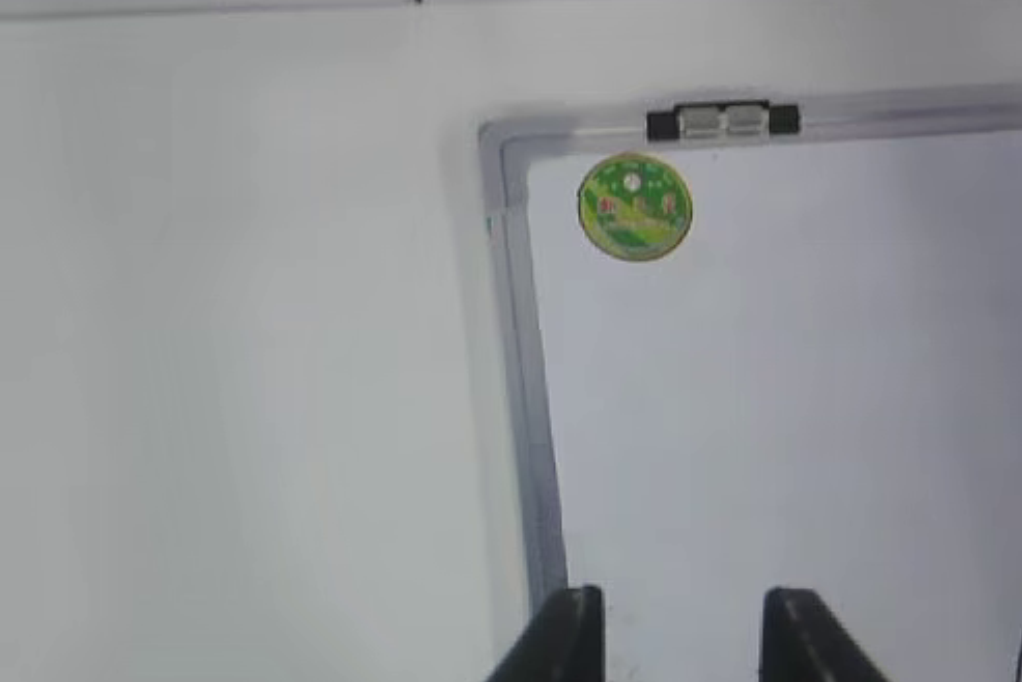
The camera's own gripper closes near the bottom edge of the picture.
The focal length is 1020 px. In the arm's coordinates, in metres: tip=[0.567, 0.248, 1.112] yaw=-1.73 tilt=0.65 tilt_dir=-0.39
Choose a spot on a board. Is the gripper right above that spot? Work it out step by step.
Board: pixel (915, 357)
Going straight down, the gripper lands at: (539, 663)
Error right in the image: about 0.170 m
Error up in the image: about 0.141 m
Image right, in the arm's axes = (cos(yaw), sin(yaw)) = (cos(-1.73), sin(-1.73)) = (-0.159, -0.987)
Image up, in the arm's axes = (-sin(yaw), cos(yaw)) = (0.987, -0.159)
Move = error right * image right + error up * image up = 0.170 * (-0.159, -0.987) + 0.141 * (0.987, -0.159) = (0.112, -0.190) m
New position = tip + move = (0.567, 0.248) + (0.112, -0.190) = (0.679, 0.058) m
Distance to move = sqrt(0.112^2 + (-0.190)^2) = 0.221 m
Lined up (within 0.02 m)? 0.221 >= 0.02, so no
